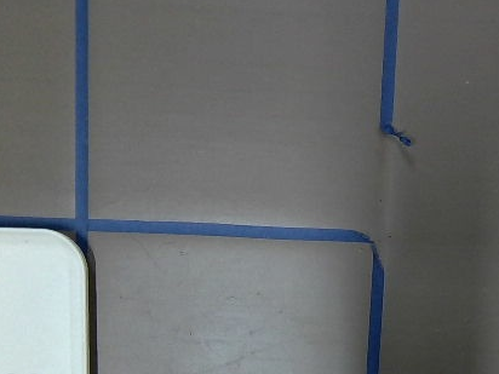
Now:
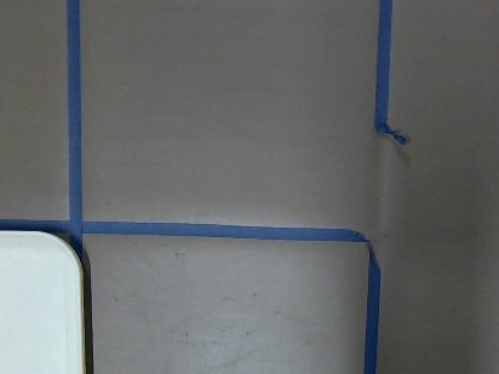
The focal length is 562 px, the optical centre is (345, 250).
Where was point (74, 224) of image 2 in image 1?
[80, 222]
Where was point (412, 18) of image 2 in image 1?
[418, 21]
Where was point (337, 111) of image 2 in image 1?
[342, 112]
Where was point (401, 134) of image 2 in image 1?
[406, 136]
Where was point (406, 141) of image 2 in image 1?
[410, 142]
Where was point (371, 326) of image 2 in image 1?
[374, 326]
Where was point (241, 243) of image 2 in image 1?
[246, 243]
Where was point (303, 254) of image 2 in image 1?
[307, 254]
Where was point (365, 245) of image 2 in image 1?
[369, 245]
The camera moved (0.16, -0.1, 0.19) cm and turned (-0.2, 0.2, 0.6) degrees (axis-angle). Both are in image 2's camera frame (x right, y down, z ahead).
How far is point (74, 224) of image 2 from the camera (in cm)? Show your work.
Same point in image 1: (80, 222)
Lens distortion: small
Corrected for the turn = (80, 222) rotated by (0.2, -0.2, -0.6) degrees = (77, 223)
Shift in x = 77 − 74 = 3 px, too small to triangulate
Estimated depth ≈ 44.9 cm
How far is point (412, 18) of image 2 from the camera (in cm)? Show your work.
Same point in image 1: (418, 21)
Lens distortion: small
Corrected for the turn = (418, 21) rotated by (0.2, -0.2, -0.6) degrees = (414, 18)
Shift in x = 414 − 412 = 2 px, too small to triangulate
Estimated depth ≈ 43.3 cm
